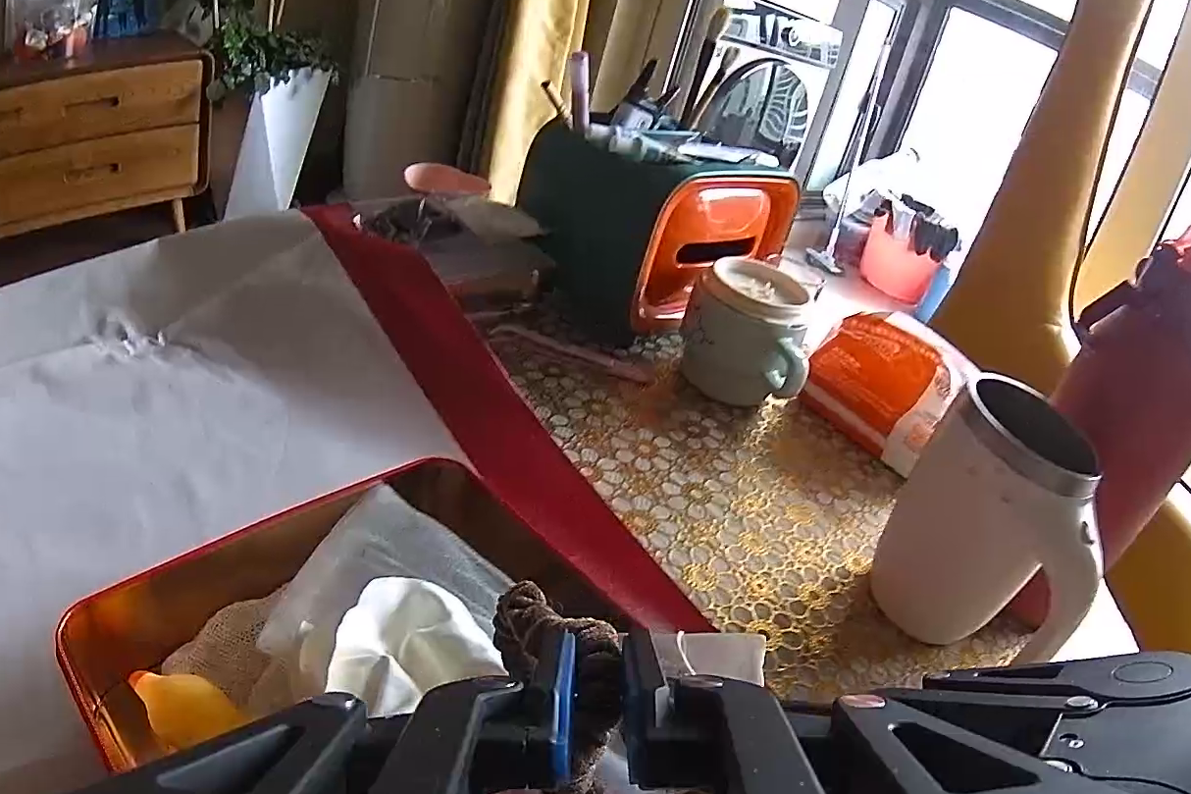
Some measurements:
| gripper opening for the green mug at (742, 328) | 0.080 m |
| point-to-point distance the white cloth at (409, 638)–the green mug at (742, 328) | 0.314 m |
| the green mug at (742, 328) depth value | 0.449 m |
